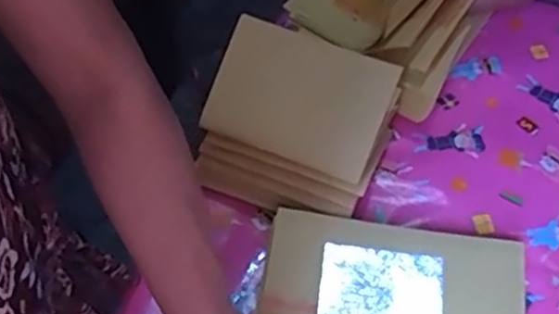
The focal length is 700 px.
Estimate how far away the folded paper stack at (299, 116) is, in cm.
67.1
